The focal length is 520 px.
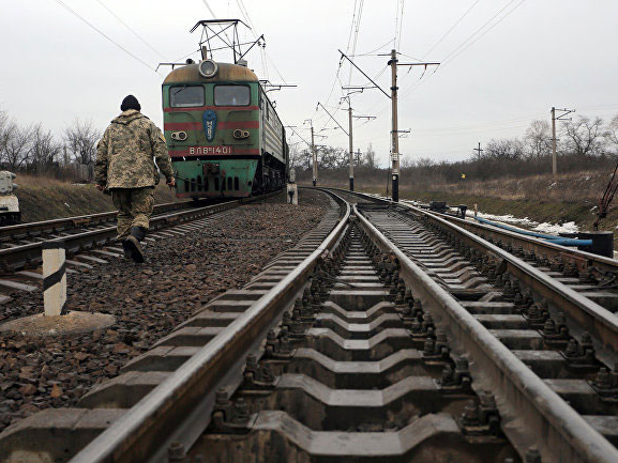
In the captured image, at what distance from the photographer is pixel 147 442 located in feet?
5.06

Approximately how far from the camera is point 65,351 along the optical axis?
316 cm

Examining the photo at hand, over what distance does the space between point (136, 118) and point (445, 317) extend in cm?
490

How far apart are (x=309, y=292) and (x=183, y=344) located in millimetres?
1115

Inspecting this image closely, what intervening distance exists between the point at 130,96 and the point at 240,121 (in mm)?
7713

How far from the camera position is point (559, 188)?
1035 inches

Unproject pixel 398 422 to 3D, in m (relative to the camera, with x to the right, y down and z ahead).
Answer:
(0.35, 0.74, 1.99)

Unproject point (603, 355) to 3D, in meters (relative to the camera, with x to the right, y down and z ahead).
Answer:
(1.46, 0.61, 2.55)

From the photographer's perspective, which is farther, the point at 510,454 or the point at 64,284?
the point at 64,284

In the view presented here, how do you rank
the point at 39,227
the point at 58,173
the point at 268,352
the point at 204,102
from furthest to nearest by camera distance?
the point at 58,173, the point at 204,102, the point at 39,227, the point at 268,352

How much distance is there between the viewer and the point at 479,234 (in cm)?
814

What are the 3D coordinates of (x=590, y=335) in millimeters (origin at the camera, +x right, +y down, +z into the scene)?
(1482, 547, 2711)

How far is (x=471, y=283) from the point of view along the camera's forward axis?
465cm

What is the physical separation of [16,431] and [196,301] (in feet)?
8.37

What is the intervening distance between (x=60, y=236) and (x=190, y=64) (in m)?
7.85

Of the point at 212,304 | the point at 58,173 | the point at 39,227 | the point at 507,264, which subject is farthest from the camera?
the point at 58,173

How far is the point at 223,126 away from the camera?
14.1 meters

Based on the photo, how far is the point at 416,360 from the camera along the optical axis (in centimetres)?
238

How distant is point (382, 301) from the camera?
383cm

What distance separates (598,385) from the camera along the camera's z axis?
2126mm

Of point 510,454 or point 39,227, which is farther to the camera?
point 39,227

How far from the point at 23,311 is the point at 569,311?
401 centimetres

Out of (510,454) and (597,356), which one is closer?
(510,454)
